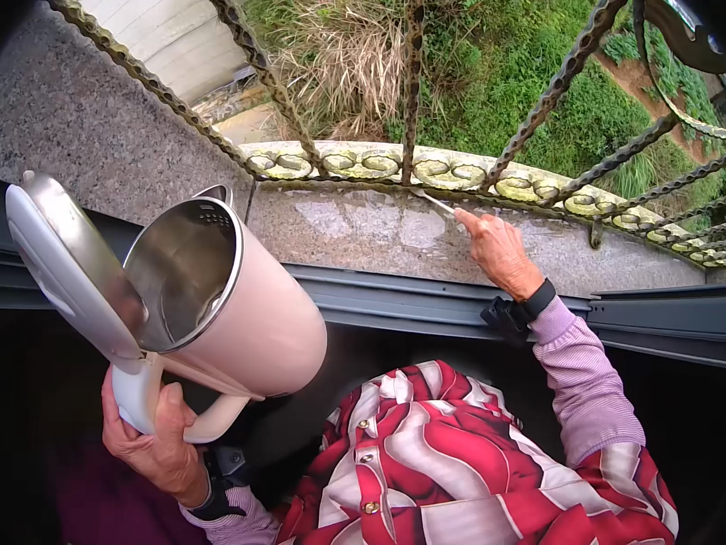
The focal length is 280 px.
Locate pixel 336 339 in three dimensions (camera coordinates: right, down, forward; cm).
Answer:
(-13.3, 32.9, 133.9)

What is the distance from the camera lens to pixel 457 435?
8.16 inches

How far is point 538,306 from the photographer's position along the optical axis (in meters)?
0.271

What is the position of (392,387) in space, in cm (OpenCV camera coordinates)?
(4.1, 15.7, 35.7)

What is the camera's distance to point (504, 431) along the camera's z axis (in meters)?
0.203

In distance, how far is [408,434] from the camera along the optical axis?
0.774 feet

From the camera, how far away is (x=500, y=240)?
0.305 metres

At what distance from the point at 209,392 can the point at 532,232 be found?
20.53 inches

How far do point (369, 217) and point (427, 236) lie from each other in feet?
0.310

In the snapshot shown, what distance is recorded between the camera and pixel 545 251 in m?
0.398

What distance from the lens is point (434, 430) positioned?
22.5cm

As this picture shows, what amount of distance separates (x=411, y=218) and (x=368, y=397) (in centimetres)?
27.4

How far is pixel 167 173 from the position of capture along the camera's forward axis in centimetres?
24.3

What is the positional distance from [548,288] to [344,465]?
30.1 centimetres

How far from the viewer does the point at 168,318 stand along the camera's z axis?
0.714ft

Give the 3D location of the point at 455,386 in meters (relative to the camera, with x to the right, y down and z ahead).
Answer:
(0.129, 0.157, 0.347)

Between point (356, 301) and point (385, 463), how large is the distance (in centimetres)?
22.2
